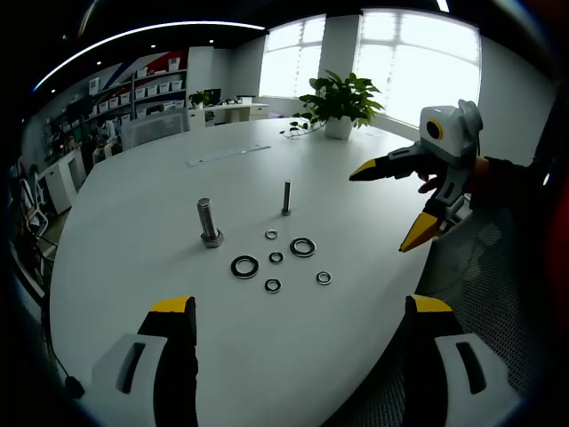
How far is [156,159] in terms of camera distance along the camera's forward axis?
0.501 metres

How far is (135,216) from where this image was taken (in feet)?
0.868

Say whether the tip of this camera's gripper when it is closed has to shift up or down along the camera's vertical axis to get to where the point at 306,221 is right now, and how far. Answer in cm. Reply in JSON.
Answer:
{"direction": "up", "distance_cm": 5.3}

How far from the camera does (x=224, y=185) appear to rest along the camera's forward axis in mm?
376

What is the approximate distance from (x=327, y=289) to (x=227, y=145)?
61.8 cm

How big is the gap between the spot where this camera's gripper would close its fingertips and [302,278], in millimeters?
101

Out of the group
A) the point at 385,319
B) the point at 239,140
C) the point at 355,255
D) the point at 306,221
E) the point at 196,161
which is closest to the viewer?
the point at 385,319

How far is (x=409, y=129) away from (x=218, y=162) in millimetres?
2603

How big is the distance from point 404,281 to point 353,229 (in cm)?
12.0

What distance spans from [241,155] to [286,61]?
12.433 ft

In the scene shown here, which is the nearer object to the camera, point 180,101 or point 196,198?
point 196,198

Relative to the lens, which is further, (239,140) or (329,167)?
(239,140)

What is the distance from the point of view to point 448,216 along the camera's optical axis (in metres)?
0.140

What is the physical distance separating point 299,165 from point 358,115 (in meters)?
0.589

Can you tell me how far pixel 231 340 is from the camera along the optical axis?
14.5 centimetres

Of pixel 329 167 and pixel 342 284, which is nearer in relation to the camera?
pixel 342 284

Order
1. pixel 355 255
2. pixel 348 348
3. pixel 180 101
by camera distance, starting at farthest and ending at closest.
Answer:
pixel 180 101 > pixel 355 255 > pixel 348 348

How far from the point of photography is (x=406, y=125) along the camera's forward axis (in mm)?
2050

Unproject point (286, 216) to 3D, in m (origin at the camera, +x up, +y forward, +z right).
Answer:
(0.002, 0.310, -0.014)

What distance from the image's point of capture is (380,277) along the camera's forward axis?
0.735 feet

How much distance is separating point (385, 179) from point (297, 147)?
1.091 feet

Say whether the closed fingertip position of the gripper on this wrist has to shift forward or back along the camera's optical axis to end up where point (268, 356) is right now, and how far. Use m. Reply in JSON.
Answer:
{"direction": "forward", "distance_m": 0.022}

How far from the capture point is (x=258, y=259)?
9.14 inches

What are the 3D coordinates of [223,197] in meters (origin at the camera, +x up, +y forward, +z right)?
(0.038, 0.339, -0.137)

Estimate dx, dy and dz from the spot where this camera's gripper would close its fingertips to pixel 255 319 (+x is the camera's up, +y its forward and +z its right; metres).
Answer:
(-0.044, 0.052, -0.044)

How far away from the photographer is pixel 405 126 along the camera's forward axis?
2063 mm

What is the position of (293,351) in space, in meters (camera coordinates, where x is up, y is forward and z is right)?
(-0.125, 0.144, -0.002)
